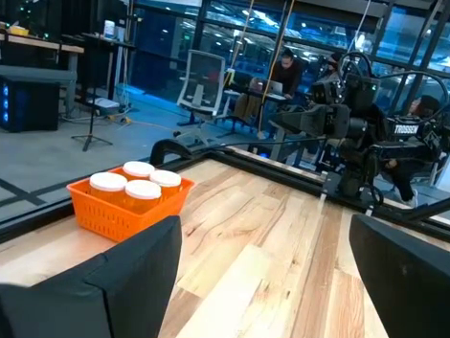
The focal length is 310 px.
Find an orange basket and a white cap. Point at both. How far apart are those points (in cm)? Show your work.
Orange basket: at (102, 218), depth ≈ 38.7 cm
White cap: at (105, 181), depth ≈ 39.8 cm
Difference in the image plane ≈ 4.7 cm
Depth difference = 39.8 - 38.7 = 1.1 cm
Straight-line distance = √(difference in the image plane² + depth difference²) = √(4.7² + 1.1²) = 4.8 cm
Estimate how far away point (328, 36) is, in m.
3.625
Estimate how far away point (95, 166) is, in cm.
256.7
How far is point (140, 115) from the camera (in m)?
4.383
